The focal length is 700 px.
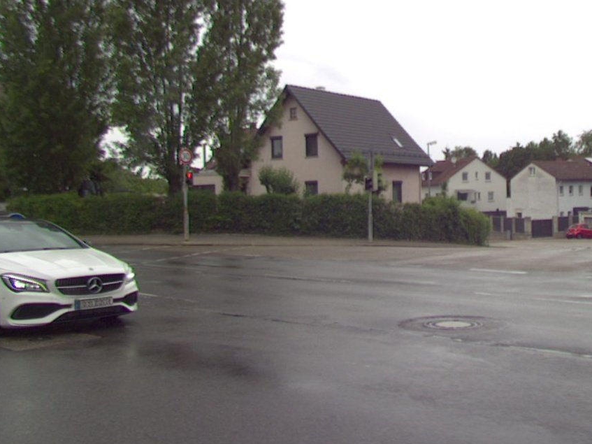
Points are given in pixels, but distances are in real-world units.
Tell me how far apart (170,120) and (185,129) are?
0.78 m

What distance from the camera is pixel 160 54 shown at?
101 feet

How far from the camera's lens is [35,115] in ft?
116

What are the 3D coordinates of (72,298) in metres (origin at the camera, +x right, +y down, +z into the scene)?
(-2.62, 0.89, 9.14)

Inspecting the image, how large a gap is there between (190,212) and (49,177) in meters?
8.76

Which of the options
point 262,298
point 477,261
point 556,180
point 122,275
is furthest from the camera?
point 556,180

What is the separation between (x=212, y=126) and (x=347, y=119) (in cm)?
1636

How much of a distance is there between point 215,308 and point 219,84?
20.4 meters

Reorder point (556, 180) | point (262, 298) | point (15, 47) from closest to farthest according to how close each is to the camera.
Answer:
point (262, 298) < point (15, 47) < point (556, 180)

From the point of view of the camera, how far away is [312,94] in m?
45.3

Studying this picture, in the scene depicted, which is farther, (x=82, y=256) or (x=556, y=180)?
(x=556, y=180)

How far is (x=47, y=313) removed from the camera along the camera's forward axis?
904 centimetres

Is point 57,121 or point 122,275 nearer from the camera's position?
point 122,275

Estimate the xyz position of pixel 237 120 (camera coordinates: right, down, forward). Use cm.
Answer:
(-233, -420, 3054)

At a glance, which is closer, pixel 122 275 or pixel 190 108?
pixel 122 275

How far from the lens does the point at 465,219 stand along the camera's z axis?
124 feet

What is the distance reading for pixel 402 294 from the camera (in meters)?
12.1

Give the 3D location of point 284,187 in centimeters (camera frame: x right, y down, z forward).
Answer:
(-43, -159, 3282)

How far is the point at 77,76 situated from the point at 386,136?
63.8 ft

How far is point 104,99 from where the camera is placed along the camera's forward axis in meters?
36.3

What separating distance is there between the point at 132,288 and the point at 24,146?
89.3 feet

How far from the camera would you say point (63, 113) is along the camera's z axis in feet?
115

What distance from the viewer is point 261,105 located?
102 feet
